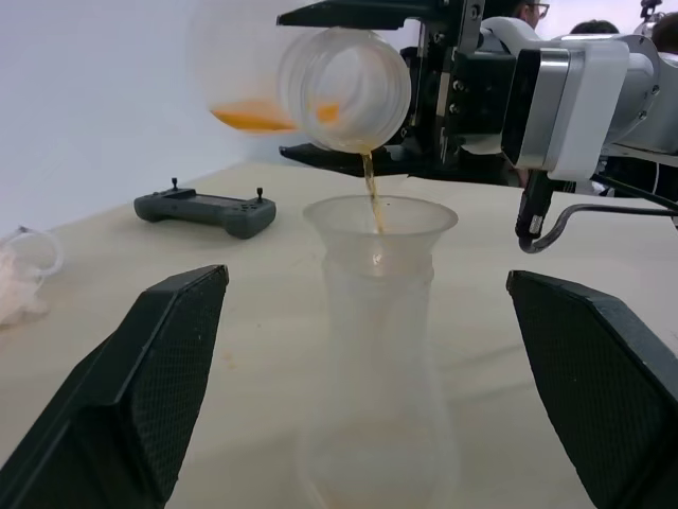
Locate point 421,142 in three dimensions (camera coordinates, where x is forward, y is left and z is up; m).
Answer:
(0.212, -0.042, 0.057)

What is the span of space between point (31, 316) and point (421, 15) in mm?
416

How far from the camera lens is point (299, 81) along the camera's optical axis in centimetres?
18.6

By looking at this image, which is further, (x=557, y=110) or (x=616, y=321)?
(x=557, y=110)

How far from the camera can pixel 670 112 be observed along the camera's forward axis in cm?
21.1

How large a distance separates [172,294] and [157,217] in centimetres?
60.4

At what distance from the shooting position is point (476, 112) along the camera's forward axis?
183mm

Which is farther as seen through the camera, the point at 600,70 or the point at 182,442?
the point at 600,70

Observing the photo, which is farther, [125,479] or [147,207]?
[147,207]

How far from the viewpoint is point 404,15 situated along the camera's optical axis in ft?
0.580

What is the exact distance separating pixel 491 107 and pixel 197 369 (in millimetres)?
163

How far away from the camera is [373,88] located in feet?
0.608

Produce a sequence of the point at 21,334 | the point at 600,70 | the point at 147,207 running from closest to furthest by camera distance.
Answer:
the point at 600,70 < the point at 21,334 < the point at 147,207

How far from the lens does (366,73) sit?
183 mm

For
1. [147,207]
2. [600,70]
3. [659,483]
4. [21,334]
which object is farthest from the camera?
[147,207]

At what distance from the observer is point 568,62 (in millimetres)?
154

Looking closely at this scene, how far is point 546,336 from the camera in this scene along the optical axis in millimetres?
85

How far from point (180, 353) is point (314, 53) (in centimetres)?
15.2

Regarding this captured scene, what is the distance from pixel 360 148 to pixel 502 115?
6.5cm

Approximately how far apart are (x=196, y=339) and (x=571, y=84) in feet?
0.521

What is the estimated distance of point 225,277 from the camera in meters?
0.099

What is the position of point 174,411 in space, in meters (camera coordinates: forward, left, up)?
(0.069, 0.027, -0.026)

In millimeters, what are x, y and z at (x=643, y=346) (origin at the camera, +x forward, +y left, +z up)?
(64, -47, -14)
